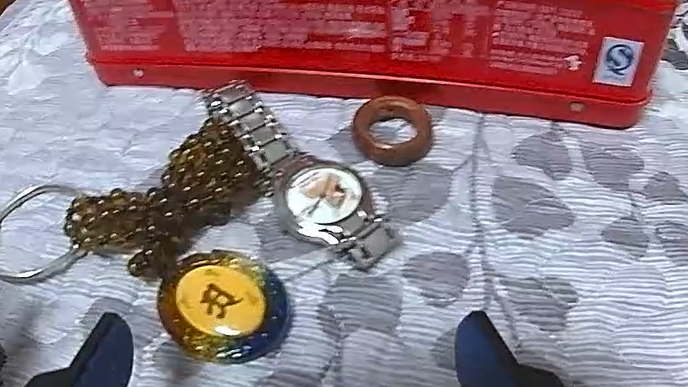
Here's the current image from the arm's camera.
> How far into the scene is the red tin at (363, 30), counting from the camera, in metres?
~0.176 metres.
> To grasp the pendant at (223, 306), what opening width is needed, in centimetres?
~3.9 centimetres.
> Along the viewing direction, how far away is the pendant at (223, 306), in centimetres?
~14.2 centimetres.
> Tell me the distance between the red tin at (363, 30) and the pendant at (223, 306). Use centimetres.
~10.3 centimetres.
